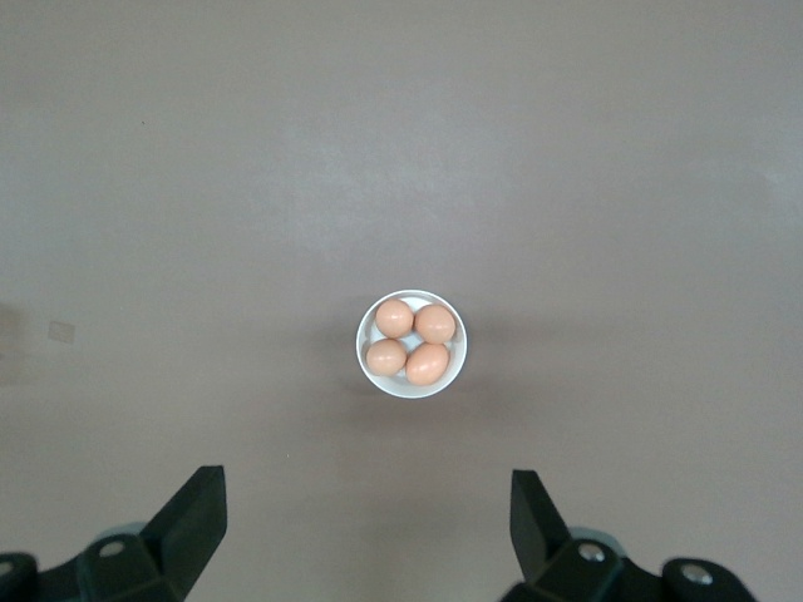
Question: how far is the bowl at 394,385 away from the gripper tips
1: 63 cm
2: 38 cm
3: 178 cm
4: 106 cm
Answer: 2

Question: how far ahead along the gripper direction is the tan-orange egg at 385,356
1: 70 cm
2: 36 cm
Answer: 2

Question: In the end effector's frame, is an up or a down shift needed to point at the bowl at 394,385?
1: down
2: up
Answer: 1

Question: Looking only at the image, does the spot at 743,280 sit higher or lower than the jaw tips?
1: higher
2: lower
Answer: 1

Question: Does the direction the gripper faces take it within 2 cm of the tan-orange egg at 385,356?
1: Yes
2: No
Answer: 2

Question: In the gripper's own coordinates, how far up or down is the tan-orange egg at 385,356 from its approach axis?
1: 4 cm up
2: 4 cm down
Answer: 2

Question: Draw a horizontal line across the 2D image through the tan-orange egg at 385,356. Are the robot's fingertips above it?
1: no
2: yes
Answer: 1

